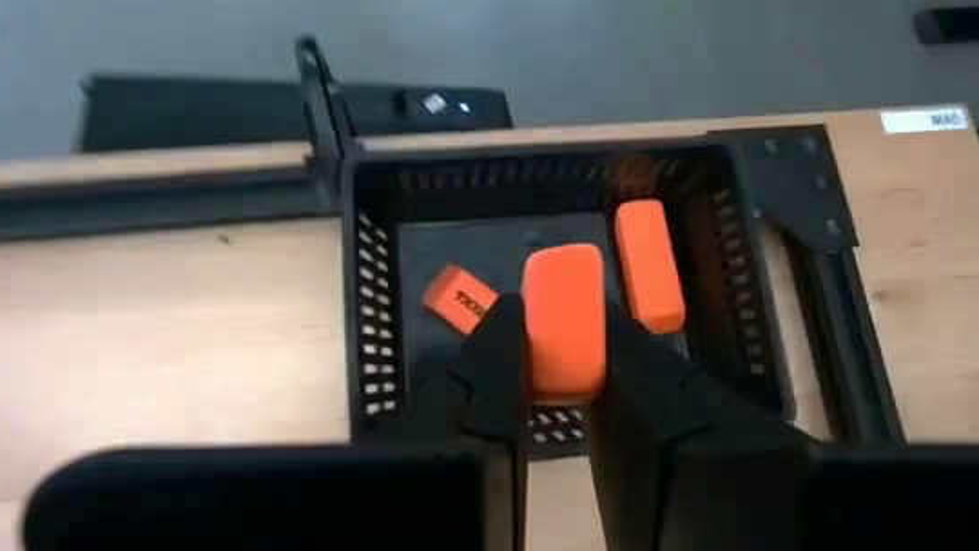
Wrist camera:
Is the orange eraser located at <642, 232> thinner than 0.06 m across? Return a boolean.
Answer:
True
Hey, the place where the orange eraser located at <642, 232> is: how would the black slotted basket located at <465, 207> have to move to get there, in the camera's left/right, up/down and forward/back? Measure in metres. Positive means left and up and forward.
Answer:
[-0.08, -0.01, 0.00]
